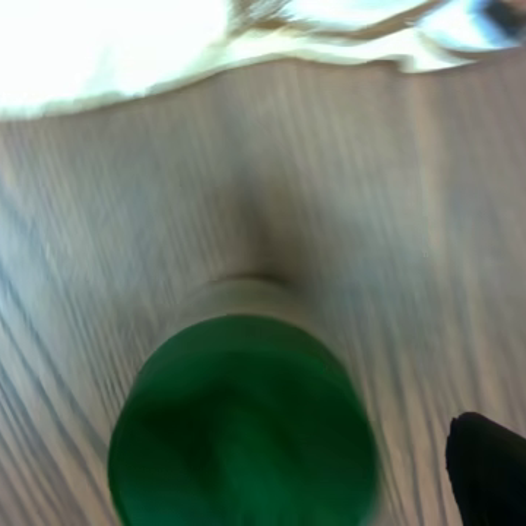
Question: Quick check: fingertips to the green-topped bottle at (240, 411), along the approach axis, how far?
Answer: Roughly 9 millimeters.

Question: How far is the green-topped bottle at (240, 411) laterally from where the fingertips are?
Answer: Best guess: 4 millimeters to the right.

